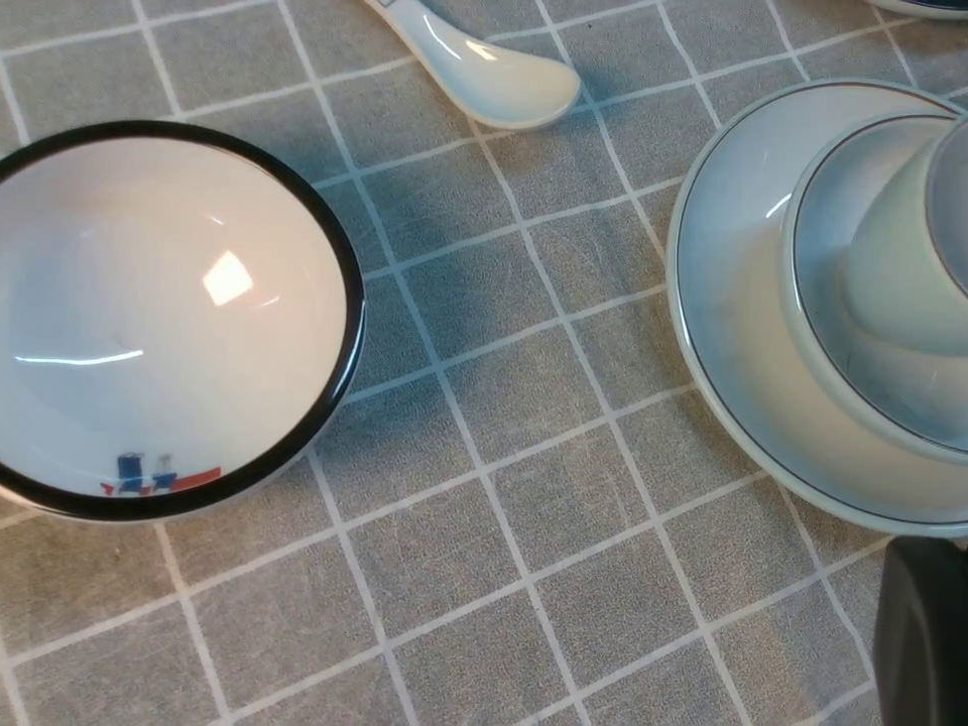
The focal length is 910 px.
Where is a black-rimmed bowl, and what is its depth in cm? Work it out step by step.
Position in the image: (145, 312)
Opposite edges: (160, 121), (160, 518)
Size in the image = 518 − 121 = 397 px
Real size ≈ 11.2 cm
Distance from the camera = focal length × real size ÷ size in the image = 910 × 11.2 ÷ 397 = 25.7 cm
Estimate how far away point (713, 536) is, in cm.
31.5
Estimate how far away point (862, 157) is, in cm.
32.6
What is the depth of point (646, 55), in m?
0.370
